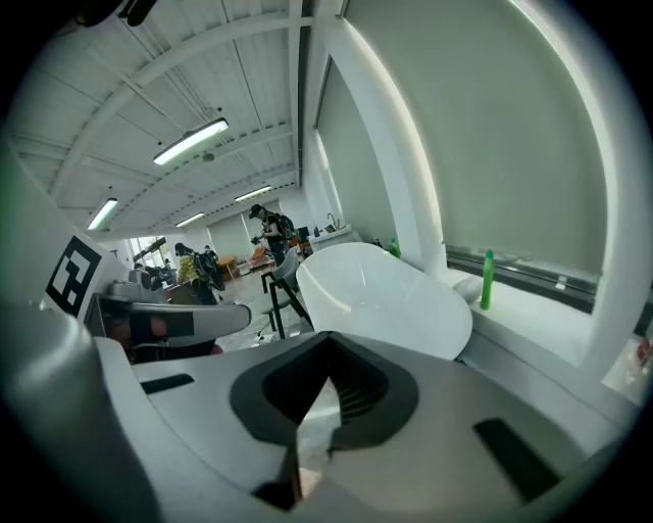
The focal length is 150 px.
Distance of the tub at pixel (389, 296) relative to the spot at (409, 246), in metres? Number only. 0.41
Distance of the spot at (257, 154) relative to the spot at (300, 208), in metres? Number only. 2.01
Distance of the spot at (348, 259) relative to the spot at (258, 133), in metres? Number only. 2.76
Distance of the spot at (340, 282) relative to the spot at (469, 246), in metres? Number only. 0.98
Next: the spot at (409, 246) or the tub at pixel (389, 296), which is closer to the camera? spot at (409, 246)
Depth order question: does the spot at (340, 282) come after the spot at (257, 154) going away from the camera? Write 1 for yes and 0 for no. 0
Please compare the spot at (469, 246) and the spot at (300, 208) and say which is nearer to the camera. spot at (469, 246)
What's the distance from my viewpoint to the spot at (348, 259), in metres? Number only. 1.36
